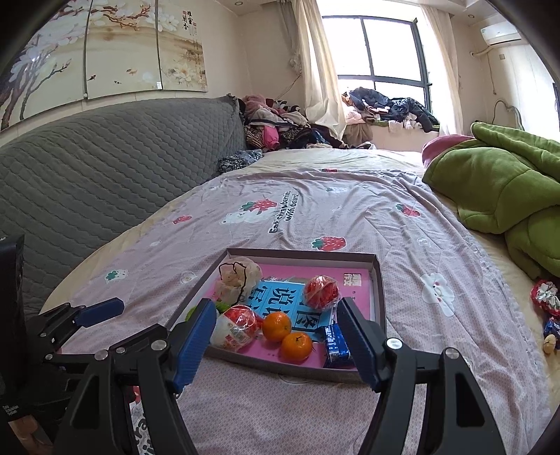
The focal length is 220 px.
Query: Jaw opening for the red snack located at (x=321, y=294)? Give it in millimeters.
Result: 47 mm
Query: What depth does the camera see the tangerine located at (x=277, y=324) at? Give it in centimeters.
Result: 25.8 cm
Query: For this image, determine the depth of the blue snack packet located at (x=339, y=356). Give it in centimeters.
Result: 21.2 cm
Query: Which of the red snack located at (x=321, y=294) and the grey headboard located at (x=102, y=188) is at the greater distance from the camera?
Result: the grey headboard
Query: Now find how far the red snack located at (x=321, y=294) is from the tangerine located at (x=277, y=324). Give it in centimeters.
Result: 6.9 cm
